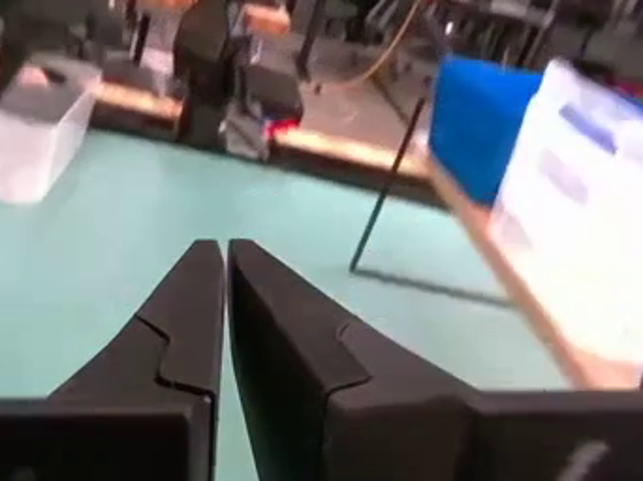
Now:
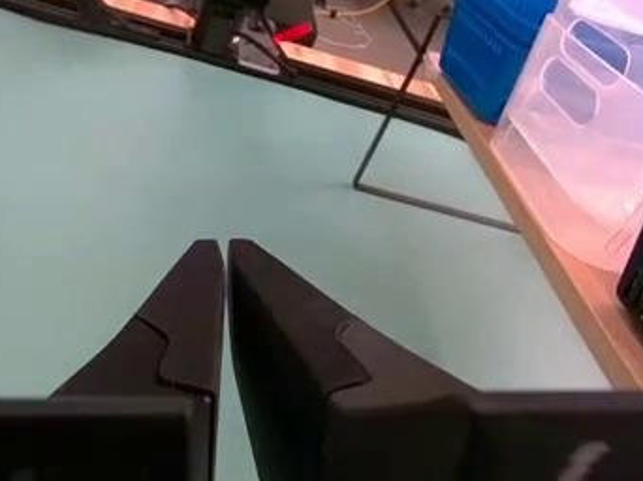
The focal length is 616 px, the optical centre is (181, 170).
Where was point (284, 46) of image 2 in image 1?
[271, 128]
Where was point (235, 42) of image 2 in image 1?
[222, 130]
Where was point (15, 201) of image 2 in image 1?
[1, 308]
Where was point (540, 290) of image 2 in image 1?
[554, 372]
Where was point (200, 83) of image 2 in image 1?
[189, 171]
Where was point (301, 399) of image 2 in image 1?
on the gripper
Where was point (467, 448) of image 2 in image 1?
on the gripper
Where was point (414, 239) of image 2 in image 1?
[418, 324]
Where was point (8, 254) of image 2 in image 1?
out of view
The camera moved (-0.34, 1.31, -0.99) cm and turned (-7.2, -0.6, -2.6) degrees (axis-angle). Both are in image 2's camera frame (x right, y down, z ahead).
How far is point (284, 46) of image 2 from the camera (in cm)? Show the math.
Same point in image 1: (271, 128)
Lens distortion: small
With the camera's turn undone = (271, 128) rotated by (7.2, 0.6, 2.6) degrees = (283, 53)
Parallax in y = 53 - 46 = 7 px, too small to triangulate
Depth by eye ≈ 77.7 cm
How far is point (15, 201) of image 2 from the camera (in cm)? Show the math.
Same point in image 1: (1, 308)
Lens distortion: small
With the camera's turn undone = (1, 308) rotated by (7.2, 0.6, 2.6) degrees = (7, 220)
Parallax in y = 220 - 201 = 19 px
Pixels from centre = 220 - 170 = 50 px
Depth = (focal length * move down - pixels from centre * move ahead) / parallax = (616 * 1.31 - 50 * (-0.99)) / 19 = (806.96 - (-49.5)) / 19 = 856.46 / 19 = 45.1 cm
